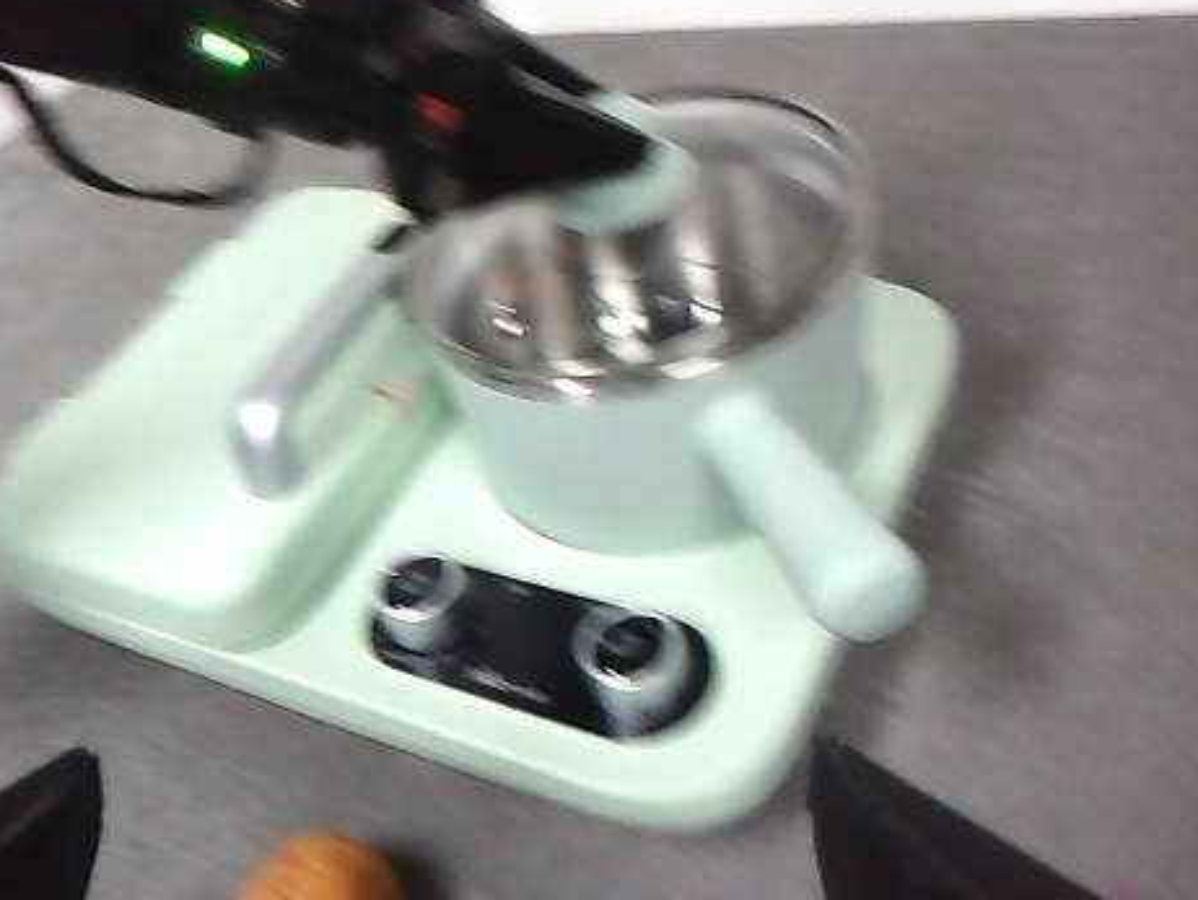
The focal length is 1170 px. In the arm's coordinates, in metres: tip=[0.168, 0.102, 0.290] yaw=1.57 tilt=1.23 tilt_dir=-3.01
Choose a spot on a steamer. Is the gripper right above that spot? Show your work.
Steamer: pixel (641, 439)
Where the gripper would land: below the picture
Gap right in the picture ~ 0.013 m
Gap up in the picture ~ 0.225 m
Picture right, in the arm's axes = (cos(yaw), sin(yaw)) = (cos(1.57), sin(1.57)) = (0.001, 1.000)
Picture up, in the arm's axes = (-sin(yaw), cos(yaw)) = (-1.000, 0.001)
Move = gap right * picture right + gap up * picture up = 0.013 * (0.001, 1.000) + 0.225 * (-1.000, 0.001) = (-0.225, 0.013) m
New position = tip + move = (0.168, 0.102) + (-0.225, 0.013) = (-0.057, 0.115) m
Length of the move = sqrt((-0.225)**2 + 0.013**2) = 0.225 m
Lined up (within 0.02 m)? 0.225 >= 0.02, so no
